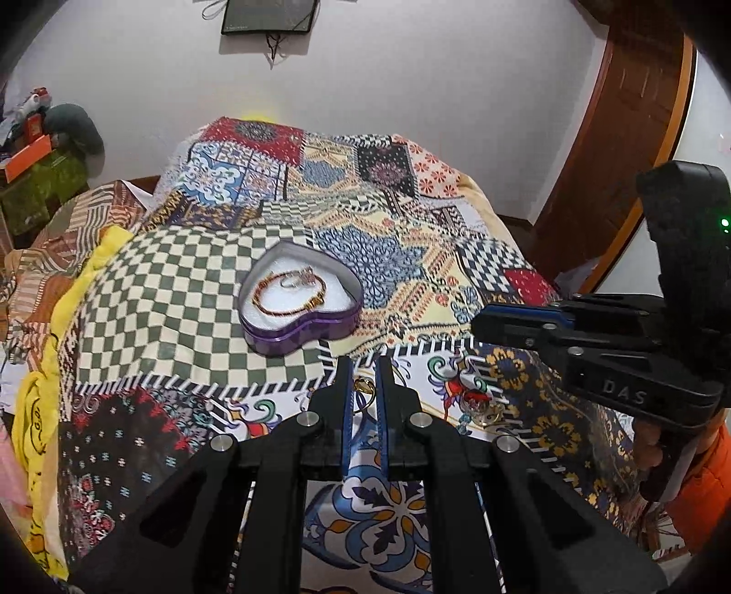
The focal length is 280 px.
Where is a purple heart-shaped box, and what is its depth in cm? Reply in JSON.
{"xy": [313, 324], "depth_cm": 20.8}
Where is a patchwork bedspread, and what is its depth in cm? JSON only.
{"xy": [161, 372], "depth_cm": 15.5}
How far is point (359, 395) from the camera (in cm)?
16.8
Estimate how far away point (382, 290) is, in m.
0.272
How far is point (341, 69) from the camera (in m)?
1.006
